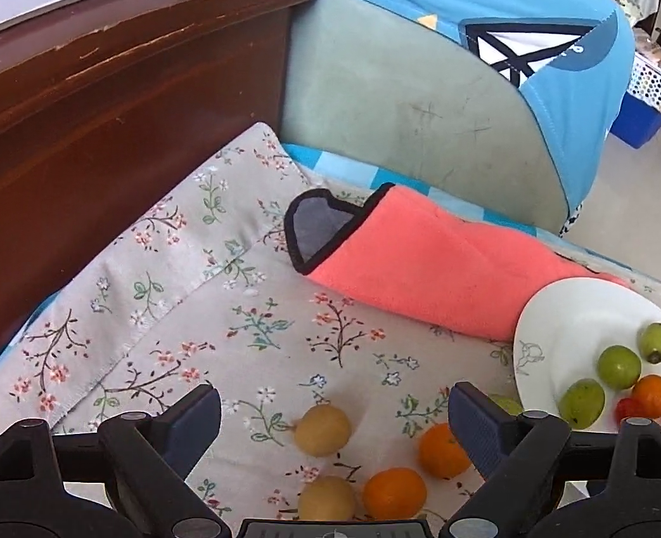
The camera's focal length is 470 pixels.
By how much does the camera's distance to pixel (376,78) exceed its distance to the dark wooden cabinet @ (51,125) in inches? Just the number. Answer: 8.5
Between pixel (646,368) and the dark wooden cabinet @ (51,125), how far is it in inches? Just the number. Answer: 17.1
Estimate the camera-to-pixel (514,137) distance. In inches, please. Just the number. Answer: 15.8
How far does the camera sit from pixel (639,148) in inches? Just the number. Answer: 59.8
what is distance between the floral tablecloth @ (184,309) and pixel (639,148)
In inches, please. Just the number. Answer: 72.7
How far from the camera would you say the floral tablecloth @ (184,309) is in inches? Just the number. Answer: 12.1
